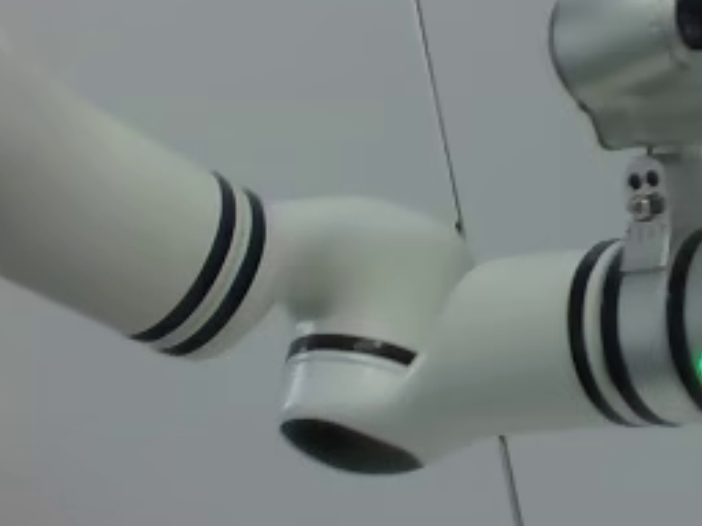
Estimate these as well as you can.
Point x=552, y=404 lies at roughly 51.6 cm from the camera.
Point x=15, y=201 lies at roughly 48.9 cm from the camera.
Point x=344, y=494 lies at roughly 86.0 cm from the camera.
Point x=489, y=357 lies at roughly 52.4 cm from the camera.
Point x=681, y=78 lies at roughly 47.9 cm from the camera.
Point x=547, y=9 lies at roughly 85.6 cm from the camera.
